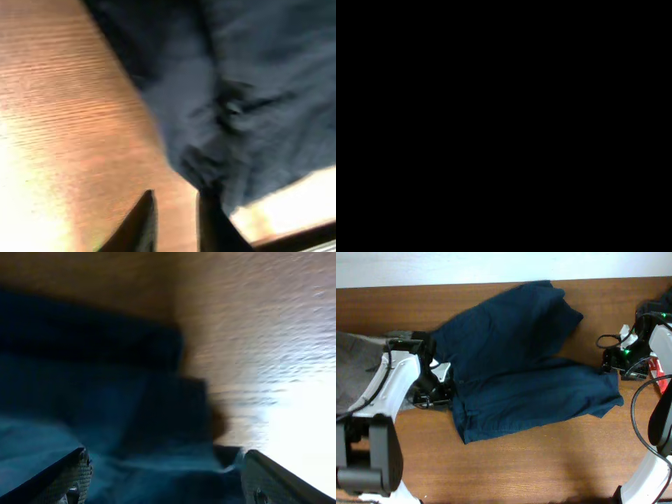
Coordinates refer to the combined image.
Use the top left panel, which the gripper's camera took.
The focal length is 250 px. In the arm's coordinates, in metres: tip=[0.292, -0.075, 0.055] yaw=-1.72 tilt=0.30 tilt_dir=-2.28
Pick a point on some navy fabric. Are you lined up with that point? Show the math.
Navy fabric: at (301, 67)
Spot straight below the gripper: (149, 108)
Gap right in the picture ≈ 0.105 m
Gap up in the picture ≈ 0.013 m
Picture right, in the arm's axes = (cos(yaw), sin(yaw)) = (cos(-1.72), sin(-1.72)) = (-0.149, -0.989)
Picture up, in the arm's axes = (-sin(yaw), cos(yaw)) = (0.989, -0.149)
Move = gap right × picture right + gap up × picture up = 0.105 × (-0.149, -0.989) + 0.013 × (0.989, -0.149) = (-0.003, -0.106) m
New position = tip + move = (0.292, -0.075) + (-0.003, -0.106) = (0.289, -0.181) m
Length of the move = √((-0.003)² + (-0.106)²) = 0.106 m
Lined up (within 0.02 m)? 0.106 ≥ 0.02, so no
